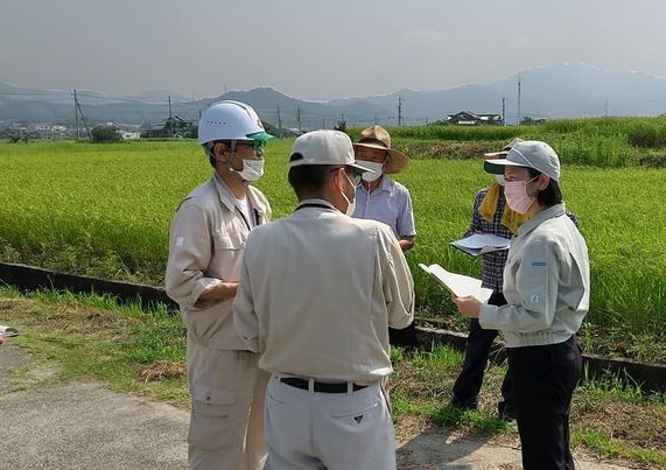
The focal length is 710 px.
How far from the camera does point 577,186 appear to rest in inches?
547

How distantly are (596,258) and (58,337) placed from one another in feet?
16.2

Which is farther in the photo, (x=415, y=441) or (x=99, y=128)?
(x=99, y=128)

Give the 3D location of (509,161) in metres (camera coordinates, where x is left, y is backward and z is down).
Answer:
(-0.72, -2.88, -0.30)

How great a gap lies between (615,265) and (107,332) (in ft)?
15.1

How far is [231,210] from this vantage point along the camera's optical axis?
3.07 m

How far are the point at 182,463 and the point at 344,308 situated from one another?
2.30 m

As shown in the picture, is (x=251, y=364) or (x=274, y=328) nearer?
(x=274, y=328)

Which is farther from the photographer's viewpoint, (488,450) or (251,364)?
(488,450)

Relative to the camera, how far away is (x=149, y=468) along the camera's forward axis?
403 centimetres

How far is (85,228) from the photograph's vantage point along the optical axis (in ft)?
30.5

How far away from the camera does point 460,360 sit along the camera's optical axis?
550cm

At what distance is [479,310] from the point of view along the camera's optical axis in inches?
114

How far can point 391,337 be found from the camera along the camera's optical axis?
3.71 meters

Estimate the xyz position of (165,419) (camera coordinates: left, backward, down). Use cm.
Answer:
(112, -468, 123)

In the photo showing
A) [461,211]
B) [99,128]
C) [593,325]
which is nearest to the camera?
[593,325]

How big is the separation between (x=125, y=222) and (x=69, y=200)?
3097 millimetres

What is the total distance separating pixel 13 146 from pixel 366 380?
4378 cm

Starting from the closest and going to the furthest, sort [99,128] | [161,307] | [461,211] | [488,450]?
[488,450]
[161,307]
[461,211]
[99,128]

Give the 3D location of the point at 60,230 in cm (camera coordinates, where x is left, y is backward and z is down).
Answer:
(369, -946, -6)

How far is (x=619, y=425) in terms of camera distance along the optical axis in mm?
4394

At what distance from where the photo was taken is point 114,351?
608 cm

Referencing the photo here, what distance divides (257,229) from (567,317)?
51.8 inches
